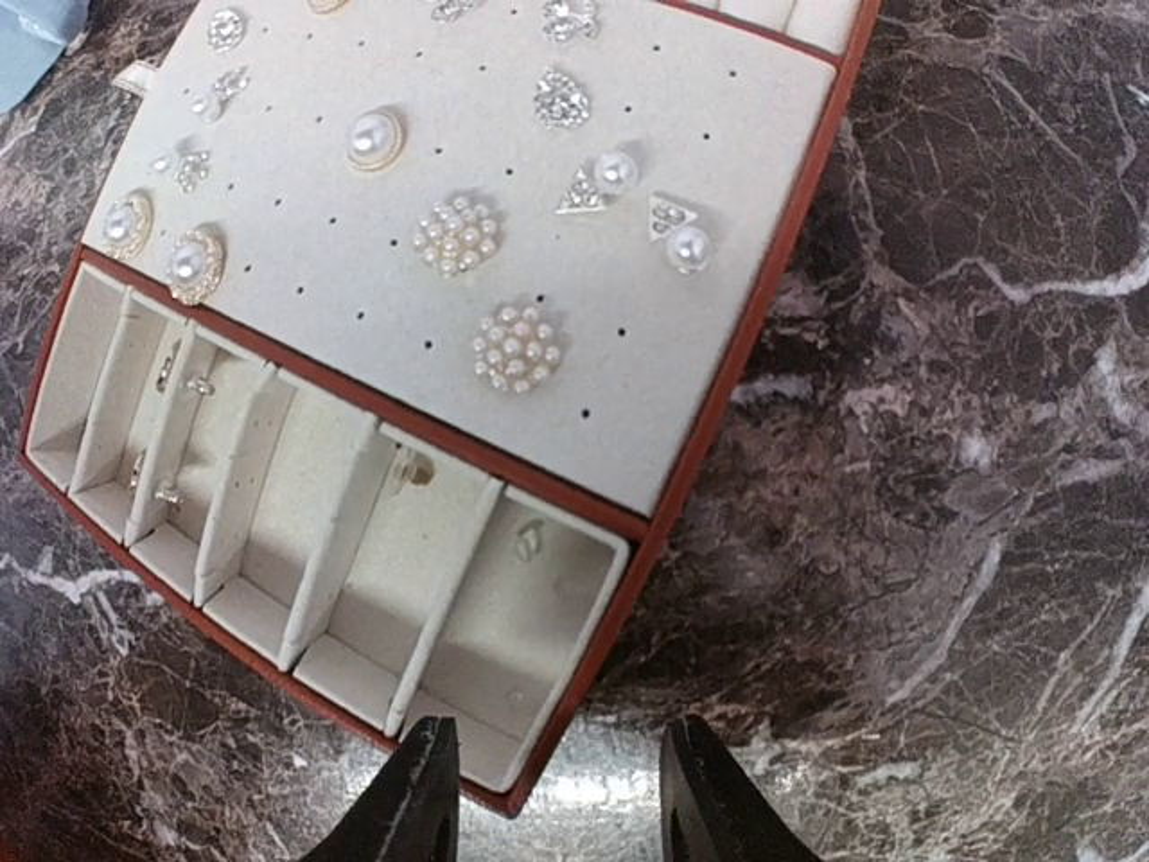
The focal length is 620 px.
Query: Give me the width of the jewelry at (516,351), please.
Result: The jewelry at (516,351) is approximately 1.5 centimeters in width.
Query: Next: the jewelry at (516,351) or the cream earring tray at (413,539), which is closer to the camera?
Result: In the comparison between the jewelry at (516,351) and the cream earring tray at (413,539), the closer to the camera is the jewelry.
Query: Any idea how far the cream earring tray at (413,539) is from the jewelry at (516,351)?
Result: Taking depth into account, the cream earring tray at (413,539) and the jewelry at (516,351) are 5.1 centimeters apart.
